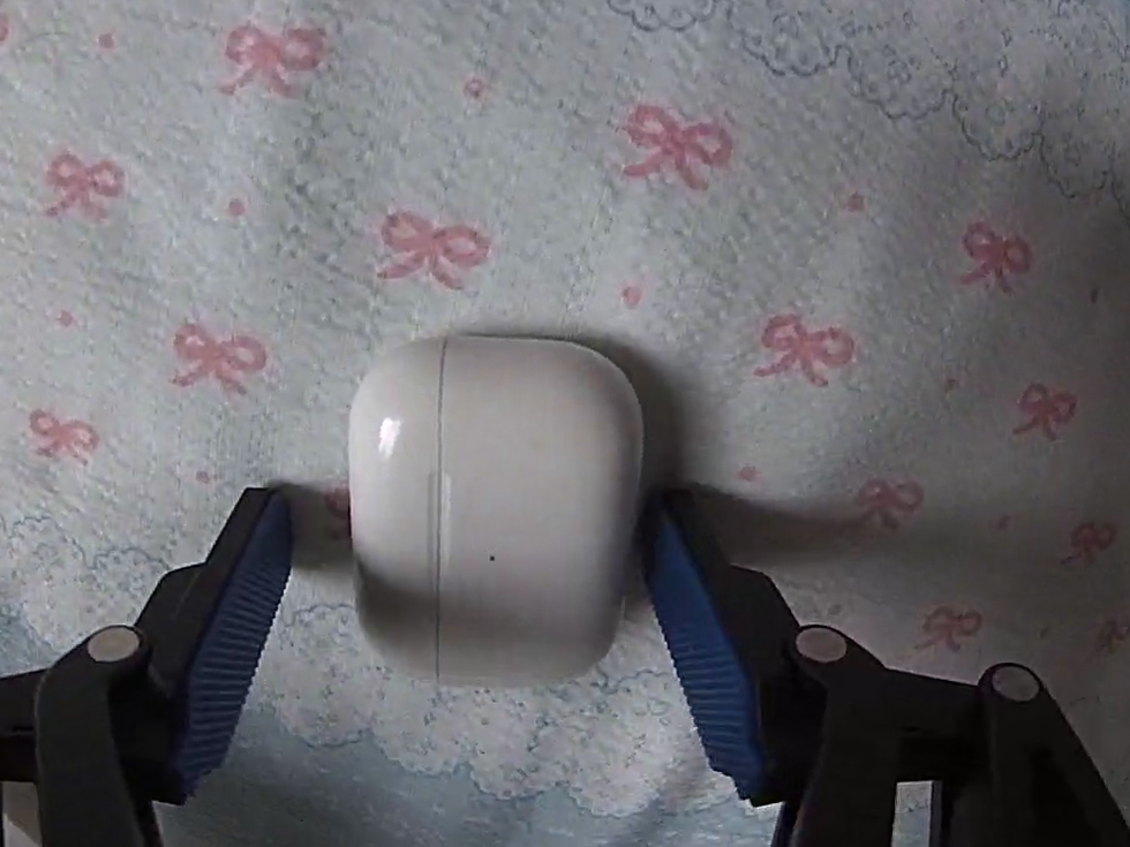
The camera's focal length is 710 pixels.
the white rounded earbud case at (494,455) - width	0.042 m
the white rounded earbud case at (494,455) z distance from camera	0.097 m
